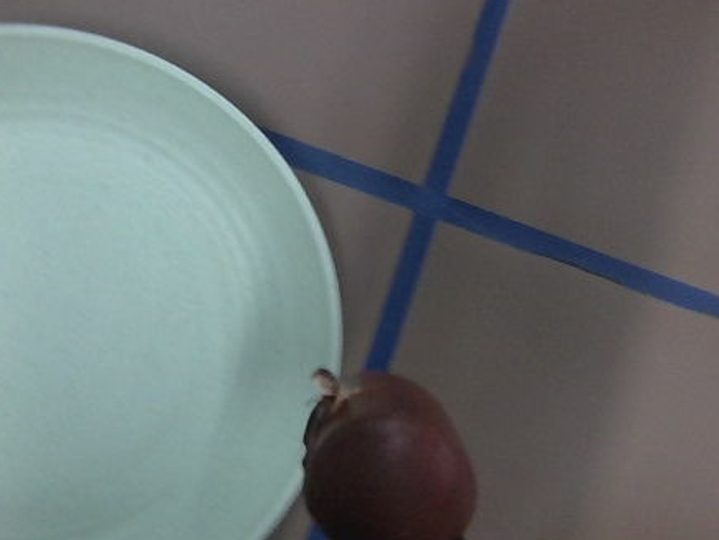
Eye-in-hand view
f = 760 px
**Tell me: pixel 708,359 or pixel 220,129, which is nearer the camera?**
pixel 220,129

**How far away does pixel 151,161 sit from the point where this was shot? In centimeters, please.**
25.9

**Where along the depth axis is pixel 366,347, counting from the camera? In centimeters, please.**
28.8

